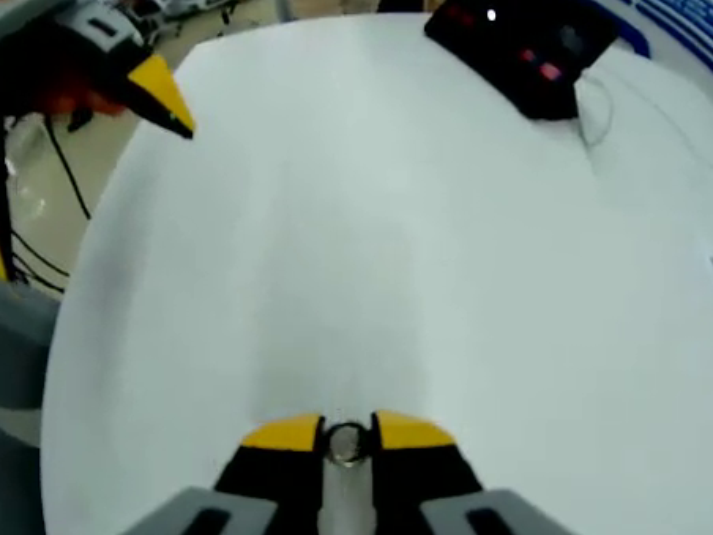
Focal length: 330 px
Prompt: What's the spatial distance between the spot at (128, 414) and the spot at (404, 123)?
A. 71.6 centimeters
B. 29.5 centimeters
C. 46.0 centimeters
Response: B. 29.5 centimeters

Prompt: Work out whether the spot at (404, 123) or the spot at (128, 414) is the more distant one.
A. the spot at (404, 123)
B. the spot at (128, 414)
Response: A. the spot at (404, 123)

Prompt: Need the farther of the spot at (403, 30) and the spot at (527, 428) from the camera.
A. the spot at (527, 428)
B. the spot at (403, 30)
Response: B. the spot at (403, 30)

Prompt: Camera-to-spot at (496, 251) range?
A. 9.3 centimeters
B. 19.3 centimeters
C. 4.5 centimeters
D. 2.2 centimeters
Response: B. 19.3 centimeters

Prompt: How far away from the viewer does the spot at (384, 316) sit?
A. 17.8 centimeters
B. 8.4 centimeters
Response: A. 17.8 centimeters

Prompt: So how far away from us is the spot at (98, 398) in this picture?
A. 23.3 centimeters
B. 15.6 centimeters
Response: B. 15.6 centimeters

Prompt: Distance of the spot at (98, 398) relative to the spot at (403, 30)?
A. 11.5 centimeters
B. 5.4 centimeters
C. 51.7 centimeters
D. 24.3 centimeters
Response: C. 51.7 centimeters

